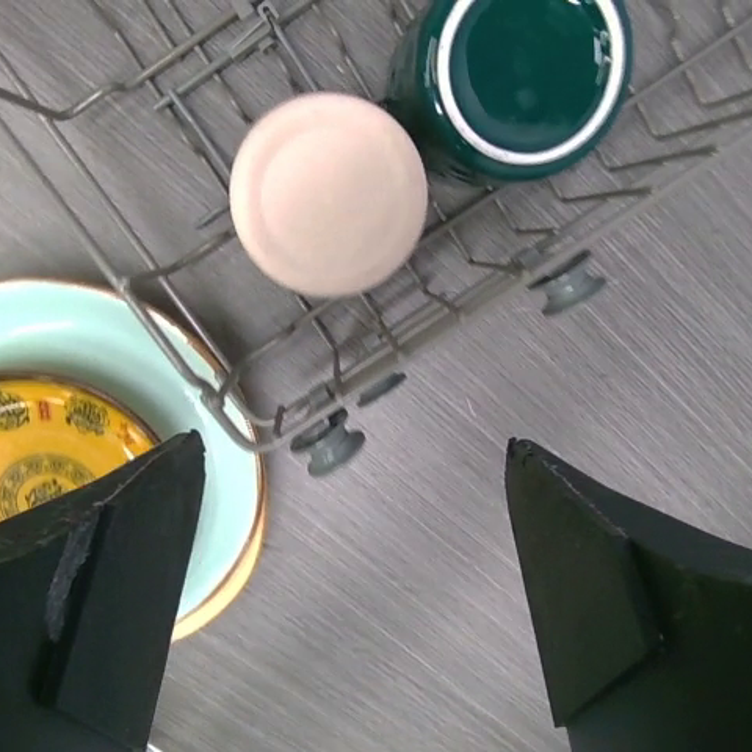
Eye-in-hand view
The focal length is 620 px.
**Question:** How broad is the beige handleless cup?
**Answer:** 59 millimeters.

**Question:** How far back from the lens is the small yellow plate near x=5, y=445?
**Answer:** 306 millimeters.

